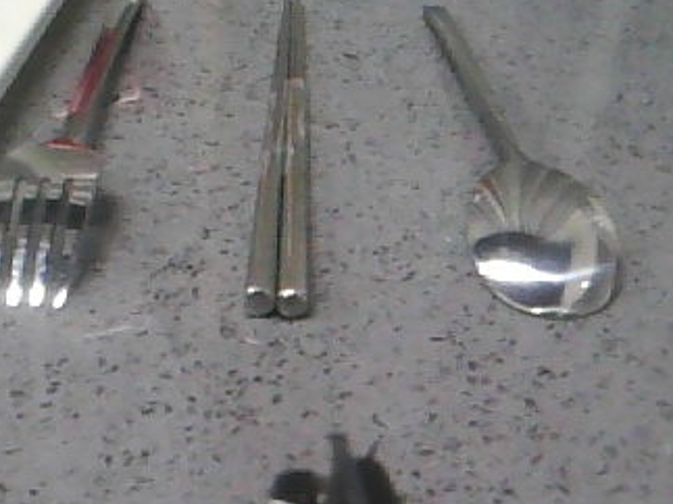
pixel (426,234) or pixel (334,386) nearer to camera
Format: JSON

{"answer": "pixel (334,386)"}

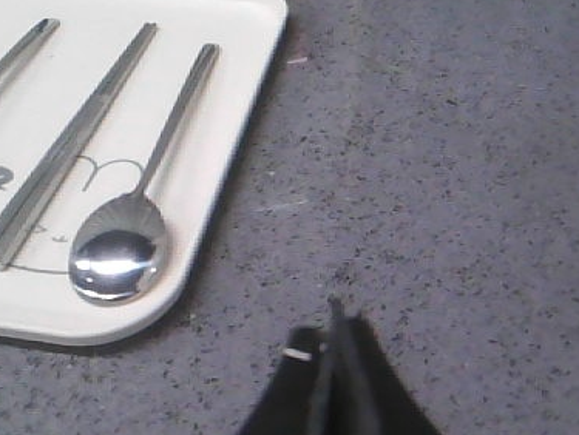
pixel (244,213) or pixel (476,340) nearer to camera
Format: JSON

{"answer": "pixel (476,340)"}

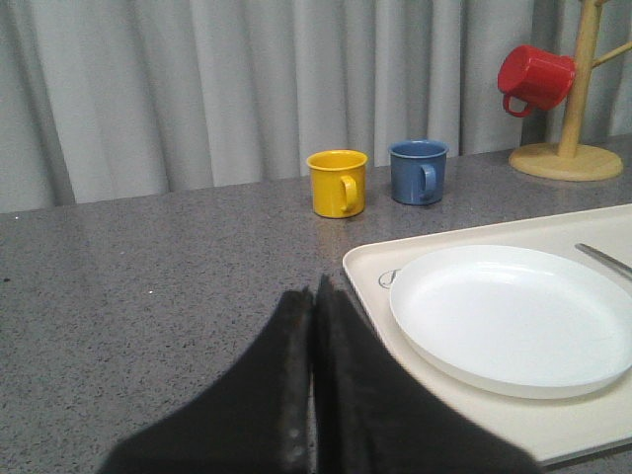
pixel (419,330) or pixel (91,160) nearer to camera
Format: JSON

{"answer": "pixel (419,330)"}

